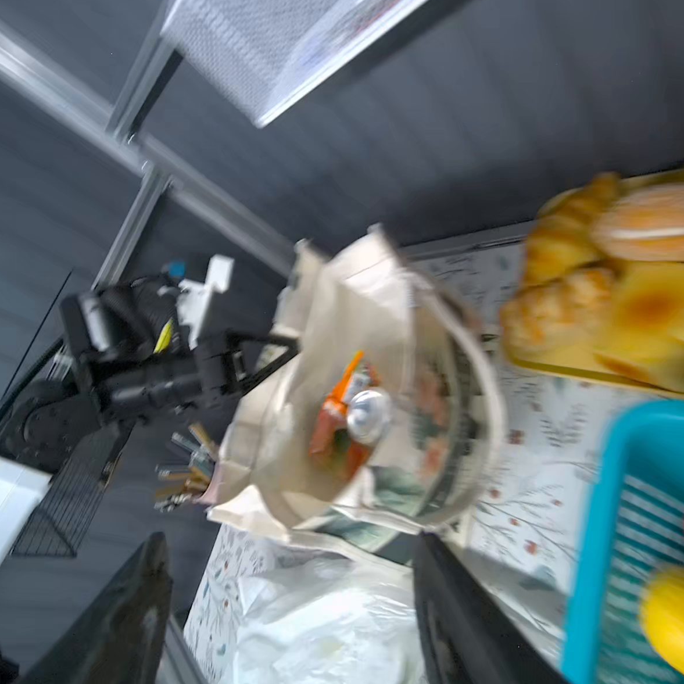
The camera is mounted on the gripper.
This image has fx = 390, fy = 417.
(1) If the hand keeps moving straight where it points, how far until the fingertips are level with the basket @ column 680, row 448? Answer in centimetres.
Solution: 14.2cm
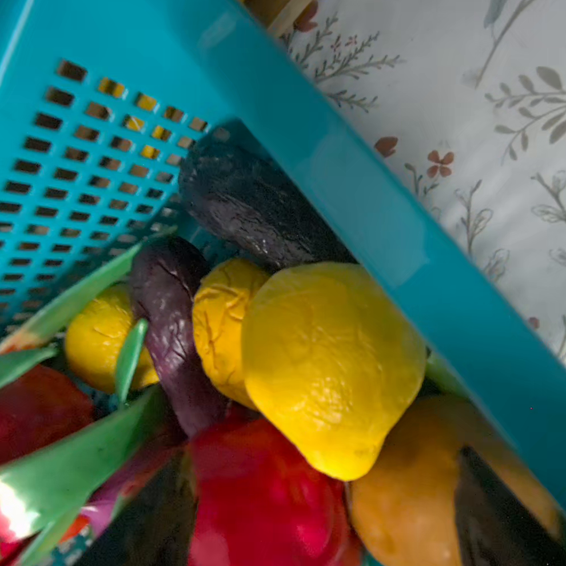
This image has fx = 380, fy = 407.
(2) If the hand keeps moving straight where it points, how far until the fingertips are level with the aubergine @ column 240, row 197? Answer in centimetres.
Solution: 8.9cm
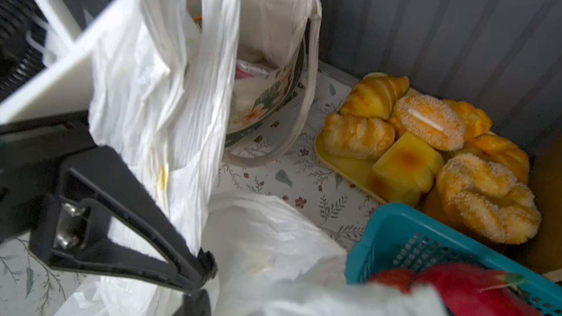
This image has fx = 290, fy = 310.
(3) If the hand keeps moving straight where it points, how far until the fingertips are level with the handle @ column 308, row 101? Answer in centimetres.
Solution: 30.3cm
